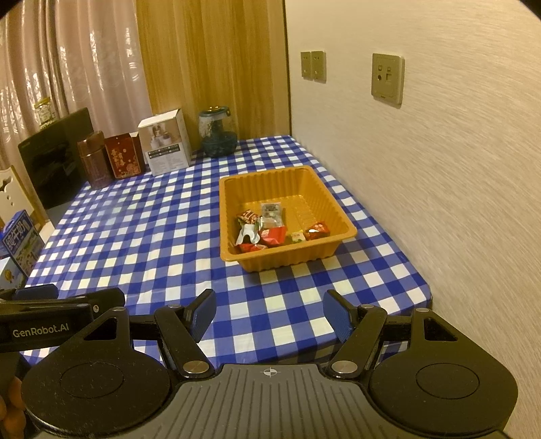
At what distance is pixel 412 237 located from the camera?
1.278ft

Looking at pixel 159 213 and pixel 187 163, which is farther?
pixel 187 163

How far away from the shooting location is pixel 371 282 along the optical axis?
1.243 ft

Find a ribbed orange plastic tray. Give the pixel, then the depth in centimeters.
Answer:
(345, 226), 40.2 centimeters

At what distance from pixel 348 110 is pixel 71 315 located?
58.2 centimetres

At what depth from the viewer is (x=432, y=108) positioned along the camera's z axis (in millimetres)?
269

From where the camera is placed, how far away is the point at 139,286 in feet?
1.350

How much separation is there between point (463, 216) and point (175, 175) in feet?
2.473

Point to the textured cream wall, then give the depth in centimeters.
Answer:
(456, 186), 26.8 centimeters

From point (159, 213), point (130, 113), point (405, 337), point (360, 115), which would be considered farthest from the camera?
point (130, 113)

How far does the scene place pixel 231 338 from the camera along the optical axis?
32.7 cm

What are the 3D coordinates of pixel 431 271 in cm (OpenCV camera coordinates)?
(26.4, 6.2, 34.8)

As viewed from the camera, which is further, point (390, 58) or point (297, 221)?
point (297, 221)

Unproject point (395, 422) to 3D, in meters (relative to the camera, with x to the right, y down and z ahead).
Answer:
(0.026, 0.039, 0.036)

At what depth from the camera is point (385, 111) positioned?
376mm

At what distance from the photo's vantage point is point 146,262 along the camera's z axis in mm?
461

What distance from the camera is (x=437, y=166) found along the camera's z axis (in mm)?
296

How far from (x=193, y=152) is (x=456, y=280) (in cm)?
88.9

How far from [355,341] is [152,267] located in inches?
17.92
